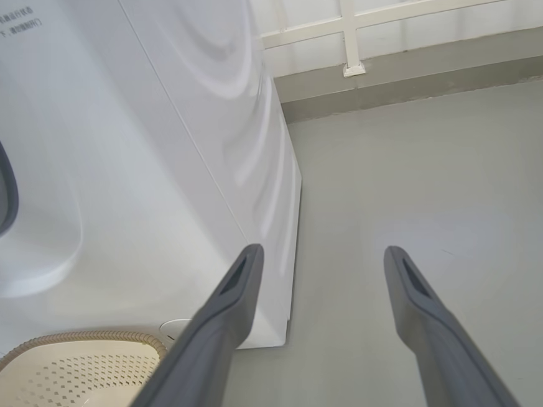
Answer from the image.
Pixel <107, 95> is at a depth of 7.6 inches.
Pixel <530, 47> is at a depth of 28.2 inches.
Of pixel <217, 21> and pixel <71, 359>, the one farther from the camera is pixel <71, 359>.
